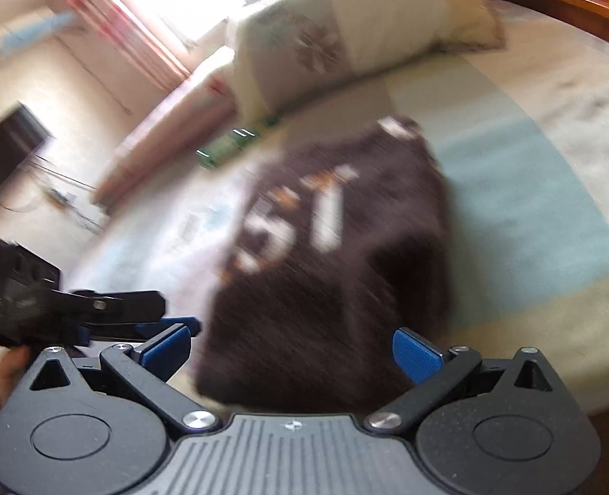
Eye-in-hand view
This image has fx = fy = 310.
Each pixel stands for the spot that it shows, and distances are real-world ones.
Please compute the straight-line distance between point 59,239 and point 455,69. Reply in plain English.
Answer:
A string stretched from point 59,239 to point 455,69 would measure 92.8 inches.
Point 108,200 or point 179,283, which one's closer? Reply in plain English.
Answer:
Looking at point 179,283 and point 108,200, the camera sits closer to point 179,283.
Would you say the bed @ 537,202 sits under 4 inches away from the camera? Write 1 for yes and 0 for no.
Answer:
0
